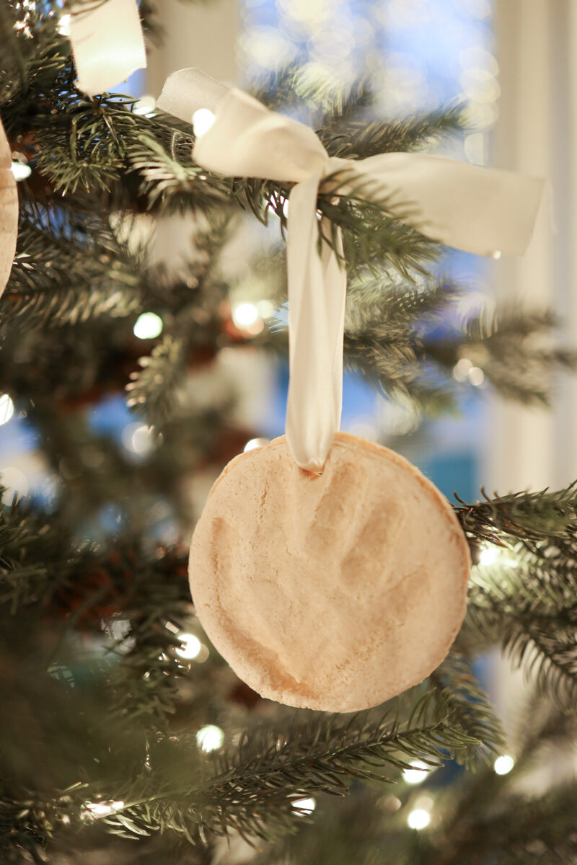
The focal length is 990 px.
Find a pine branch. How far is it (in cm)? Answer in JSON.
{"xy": [289, 773], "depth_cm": 33.7}
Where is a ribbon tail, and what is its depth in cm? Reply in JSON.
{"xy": [312, 332], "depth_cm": 29.9}
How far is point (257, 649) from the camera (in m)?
0.331
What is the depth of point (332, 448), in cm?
30.6
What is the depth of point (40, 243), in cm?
41.5
